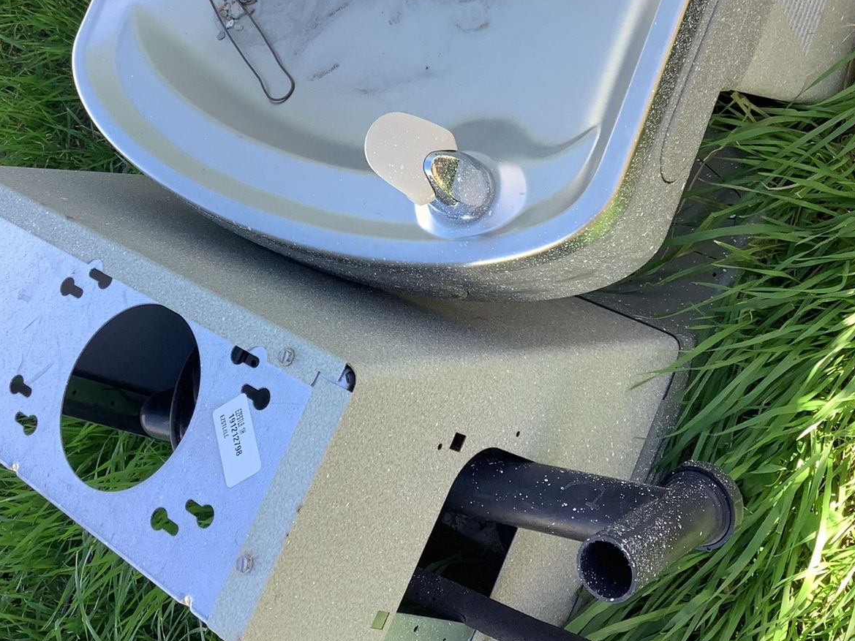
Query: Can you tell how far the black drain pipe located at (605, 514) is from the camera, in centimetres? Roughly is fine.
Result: The depth is 105 centimetres.
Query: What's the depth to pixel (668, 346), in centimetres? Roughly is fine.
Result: It's 132 centimetres away.
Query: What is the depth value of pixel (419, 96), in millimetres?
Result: That's 1155 millimetres.
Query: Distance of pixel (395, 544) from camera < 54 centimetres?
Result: No
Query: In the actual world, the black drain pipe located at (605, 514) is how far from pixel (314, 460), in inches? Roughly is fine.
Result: roughly 8 inches
